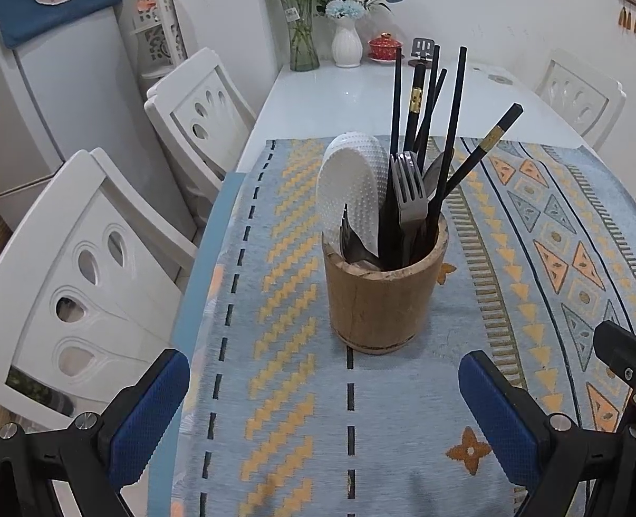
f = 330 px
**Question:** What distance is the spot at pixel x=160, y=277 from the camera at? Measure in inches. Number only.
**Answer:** 18.6

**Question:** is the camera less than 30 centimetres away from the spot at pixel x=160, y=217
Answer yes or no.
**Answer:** no

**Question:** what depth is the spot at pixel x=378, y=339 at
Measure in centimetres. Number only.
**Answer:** 27.3

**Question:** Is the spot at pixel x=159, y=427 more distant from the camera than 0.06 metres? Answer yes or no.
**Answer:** yes

